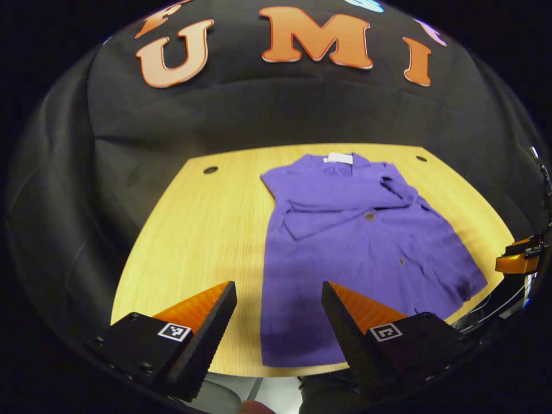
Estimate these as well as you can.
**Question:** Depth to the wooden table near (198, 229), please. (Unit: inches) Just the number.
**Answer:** 16

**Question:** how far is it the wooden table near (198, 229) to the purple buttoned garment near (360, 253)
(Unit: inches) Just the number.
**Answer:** 14

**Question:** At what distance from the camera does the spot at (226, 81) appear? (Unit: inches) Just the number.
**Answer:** 18

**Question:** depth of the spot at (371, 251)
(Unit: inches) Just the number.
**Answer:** 12

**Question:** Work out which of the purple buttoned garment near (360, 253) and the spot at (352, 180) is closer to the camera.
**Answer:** purple buttoned garment near (360, 253)

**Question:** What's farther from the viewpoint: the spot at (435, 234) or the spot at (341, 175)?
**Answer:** spot at (341, 175)

